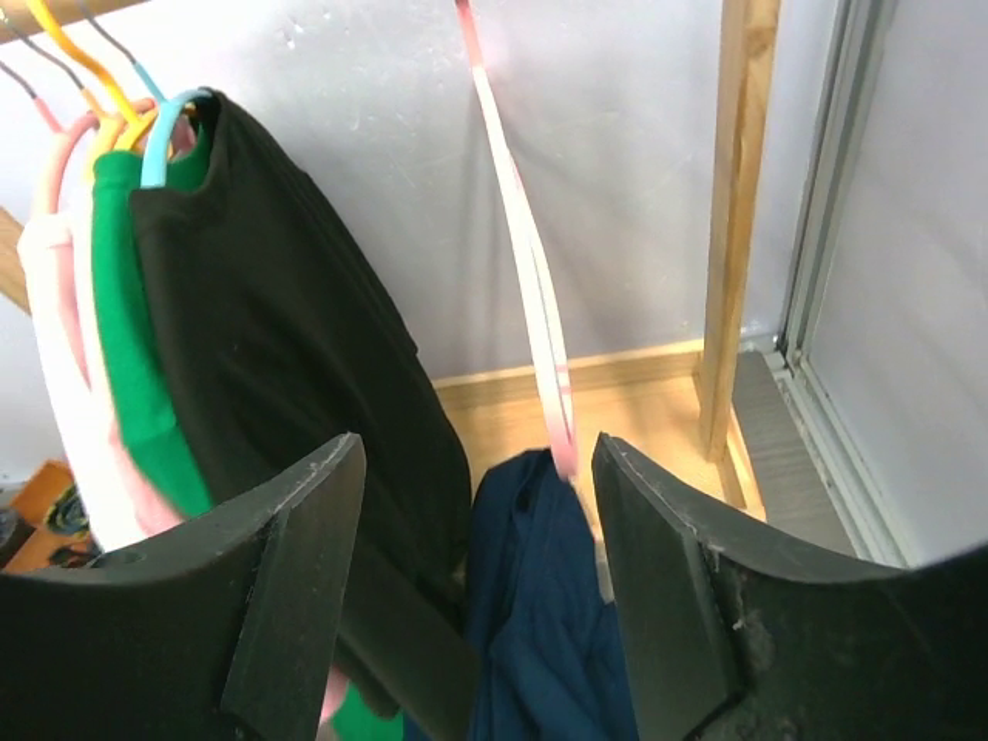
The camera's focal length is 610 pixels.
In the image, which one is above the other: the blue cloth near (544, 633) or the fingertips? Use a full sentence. The fingertips appear above the blue cloth near (544, 633) in the image.
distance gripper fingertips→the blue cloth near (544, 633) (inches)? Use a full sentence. Right now, the blue cloth near (544, 633) is 16.4 in from the gripper tips.
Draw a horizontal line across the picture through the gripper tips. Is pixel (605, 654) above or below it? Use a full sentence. In the picture, pixel (605, 654) is below the gripper tips.
